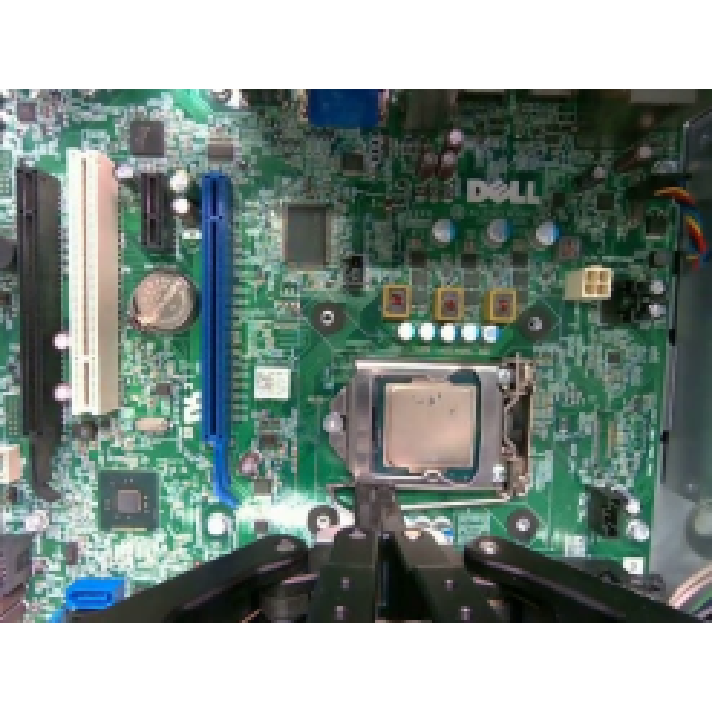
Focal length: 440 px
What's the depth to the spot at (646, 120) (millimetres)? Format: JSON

{"result_mm": 141}

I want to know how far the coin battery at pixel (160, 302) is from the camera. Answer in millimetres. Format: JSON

{"result_mm": 152}

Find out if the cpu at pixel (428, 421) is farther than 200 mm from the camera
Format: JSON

{"result": false}

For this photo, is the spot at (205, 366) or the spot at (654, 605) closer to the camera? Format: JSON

{"result": "spot at (654, 605)"}

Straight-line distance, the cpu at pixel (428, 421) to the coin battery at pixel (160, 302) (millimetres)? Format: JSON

{"result_mm": 103}

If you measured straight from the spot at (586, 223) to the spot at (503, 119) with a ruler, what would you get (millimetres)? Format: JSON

{"result_mm": 48}

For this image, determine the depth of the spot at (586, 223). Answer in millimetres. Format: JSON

{"result_mm": 158}

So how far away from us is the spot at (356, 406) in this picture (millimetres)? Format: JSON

{"result_mm": 159}

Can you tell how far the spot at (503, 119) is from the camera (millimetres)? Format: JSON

{"result_mm": 155}

